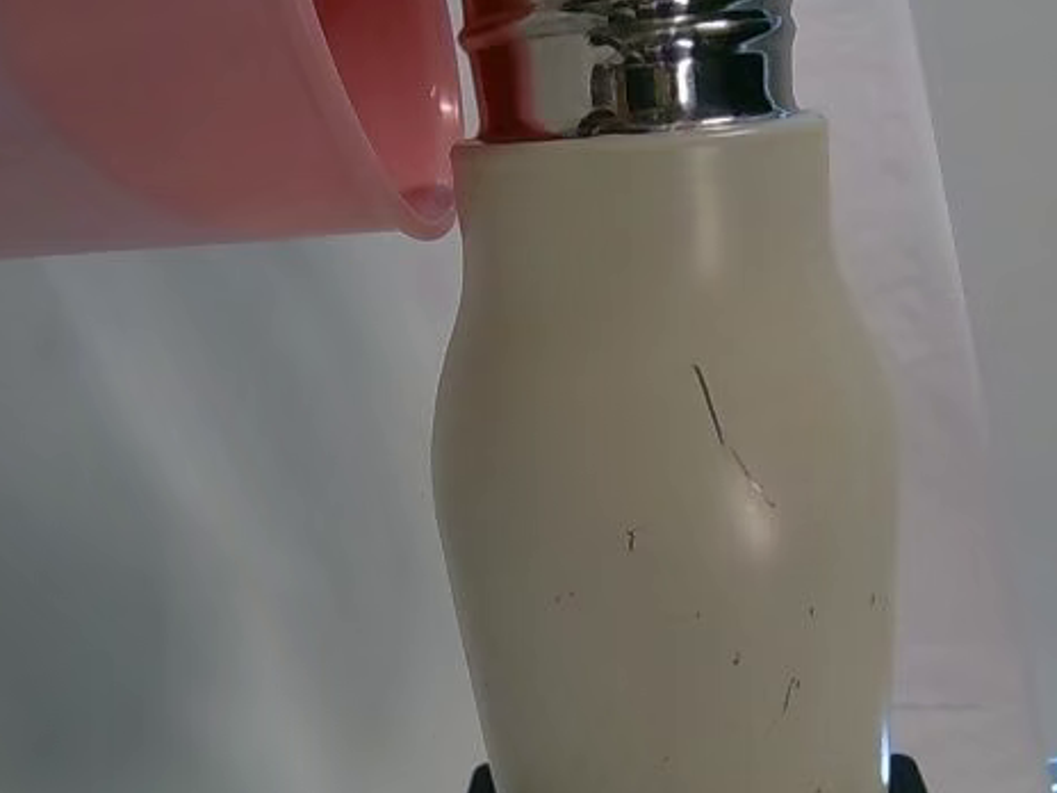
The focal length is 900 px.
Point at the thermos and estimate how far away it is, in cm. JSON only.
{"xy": [673, 552], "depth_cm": 10.7}
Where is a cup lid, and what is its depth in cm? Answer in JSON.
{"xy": [178, 99], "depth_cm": 8.8}
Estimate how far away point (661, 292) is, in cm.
9.9
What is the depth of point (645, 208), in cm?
9.7
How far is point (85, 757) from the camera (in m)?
0.154
